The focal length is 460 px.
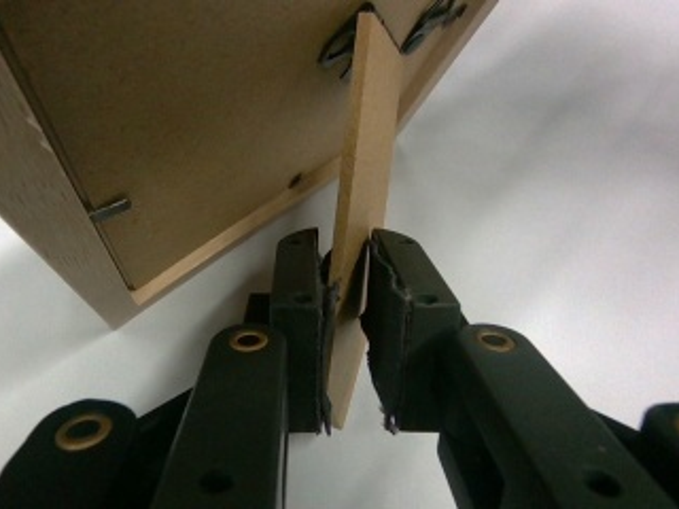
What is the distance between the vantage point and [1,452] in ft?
0.362

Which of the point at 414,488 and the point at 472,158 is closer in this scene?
the point at 414,488

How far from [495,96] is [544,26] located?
0.194 feet

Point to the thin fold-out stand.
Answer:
(361, 213)

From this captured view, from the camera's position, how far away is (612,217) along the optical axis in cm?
17.3

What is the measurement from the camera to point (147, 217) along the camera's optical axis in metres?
0.091

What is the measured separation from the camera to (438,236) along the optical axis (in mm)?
159

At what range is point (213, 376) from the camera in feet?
0.193

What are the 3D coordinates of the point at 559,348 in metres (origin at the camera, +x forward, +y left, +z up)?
(0.145, -0.066, -0.029)

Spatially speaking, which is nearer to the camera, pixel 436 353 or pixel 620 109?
pixel 436 353

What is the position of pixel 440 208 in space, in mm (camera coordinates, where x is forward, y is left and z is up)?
(165, -35, 16)

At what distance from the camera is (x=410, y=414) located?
0.076m

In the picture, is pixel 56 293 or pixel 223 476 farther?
pixel 56 293

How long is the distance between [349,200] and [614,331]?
0.110m

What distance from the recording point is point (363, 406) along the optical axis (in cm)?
12.9

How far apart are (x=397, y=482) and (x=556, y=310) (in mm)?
75

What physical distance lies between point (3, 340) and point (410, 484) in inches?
4.72

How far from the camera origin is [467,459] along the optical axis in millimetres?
65
